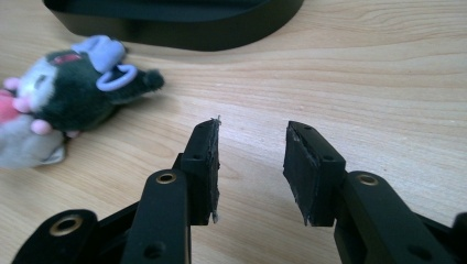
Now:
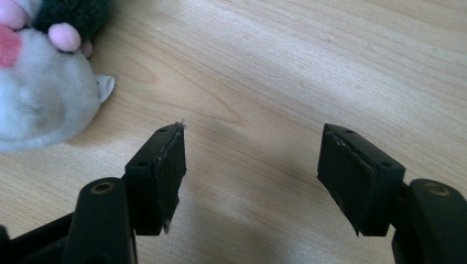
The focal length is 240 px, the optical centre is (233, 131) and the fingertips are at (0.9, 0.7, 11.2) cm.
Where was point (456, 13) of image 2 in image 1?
[395, 76]
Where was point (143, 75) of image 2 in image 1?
[166, 153]
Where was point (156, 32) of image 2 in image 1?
[174, 123]
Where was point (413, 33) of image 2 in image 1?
[366, 94]
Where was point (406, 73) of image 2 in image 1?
[370, 120]
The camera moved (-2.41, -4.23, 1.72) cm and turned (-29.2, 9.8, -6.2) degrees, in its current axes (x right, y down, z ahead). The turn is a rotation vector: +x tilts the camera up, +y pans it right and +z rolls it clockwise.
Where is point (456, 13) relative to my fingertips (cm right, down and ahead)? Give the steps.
Match in image 1: (395, 76)
Lens distortion: small
Without the rotation = (395, 76) rotated by (29.2, -9.8, 6.2) degrees = (386, -47)
Disparity in x = 386 − 456 = -70 px
Pixels from centre = 386 − 233 = 153 px
Depth = (focal length × move right − pixels from centre × move ahead) ÷ disparity = (240 × (-2.41) − 153 × 1.72) ÷ (-70) = (-578.4 − 263.16) ÷ (-70) = -841.56 ÷ (-70) = 12.0 cm
Right of the camera = (x − centre x) × depth ÷ focal length = (456 − 233) × 12.0 ÷ 240 = 11.2 cm
Down from the camera = (y − centre y) × depth ÷ focal length = (13 − 131) × 12.0 ÷ 240 = -5.9 cm
Offset = (right, down, depth) − fingertips = (11.2, -5.9, 12.0) − (0.9, 0.7, 11.2) = (10.3, -6.6, 0.8) cm
Between the fingers? no
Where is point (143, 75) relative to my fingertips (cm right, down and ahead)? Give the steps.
Match in image 1: (166, 153)
Lens distortion: small
Without the rotation = (166, 153) rotated by (29.2, -9.8, 6.2) degrees = (114, 9)
Disparity in y = 9 − 75 = -66 px
Pixels from centre = 9 − 131 = -122 px
Depth = (focal length × move down − pixels from centre × move ahead) ÷ disparity = (240 × (-4.23) − (-122) × 1.72) ÷ (-66) = (-1015.2 − (-209.84)) ÷ (-66) = -805.36 ÷ (-66) = 12.2 cm
Right of the camera = (x − centre x) × depth ÷ focal length = (143 − 233) × 12.2 ÷ 240 = -4.6 cm
Down from the camera = (y − centre y) × depth ÷ focal length = (75 − 131) × 12.2 ÷ 240 = -2.8 cm
Offset = (right, down, depth) − fingertips = (-4.6, -2.8, 12.2) − (0.9, 0.7, 11.2) = (-5.5, -3.5, 1.0) cm
Between the fingers? no
